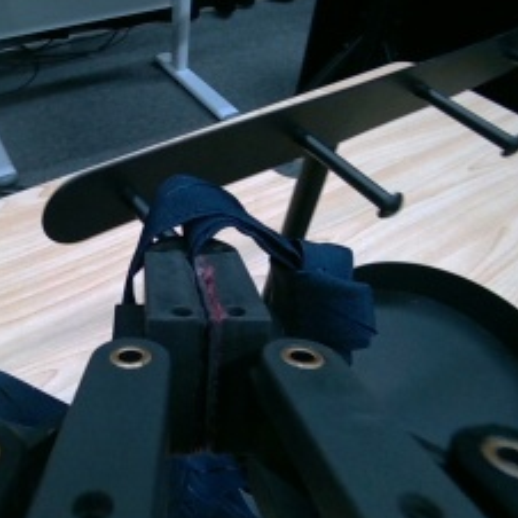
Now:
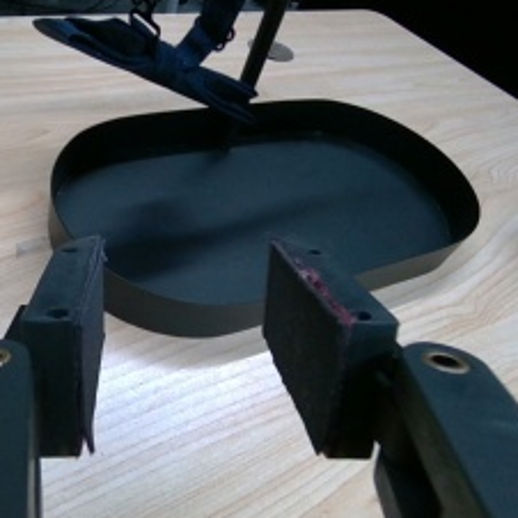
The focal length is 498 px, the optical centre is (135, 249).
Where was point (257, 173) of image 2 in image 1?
hidden
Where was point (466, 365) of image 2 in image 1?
on the gripper
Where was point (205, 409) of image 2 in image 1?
out of view
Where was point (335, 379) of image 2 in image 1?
on the gripper
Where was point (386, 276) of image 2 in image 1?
out of view
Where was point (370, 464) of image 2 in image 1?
out of view
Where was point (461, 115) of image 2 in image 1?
out of view
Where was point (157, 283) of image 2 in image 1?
out of view
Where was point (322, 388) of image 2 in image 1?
on the gripper
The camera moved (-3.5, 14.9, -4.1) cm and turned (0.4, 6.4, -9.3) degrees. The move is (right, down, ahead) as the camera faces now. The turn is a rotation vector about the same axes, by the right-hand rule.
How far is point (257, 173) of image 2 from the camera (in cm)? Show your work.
Match in image 1: hidden, so can't triangulate
Estimated depth: about 35.3 cm
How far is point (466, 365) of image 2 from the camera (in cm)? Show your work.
Match in image 1: it moves with the camera, so can't triangulate
Estimated depth: about 6.5 cm
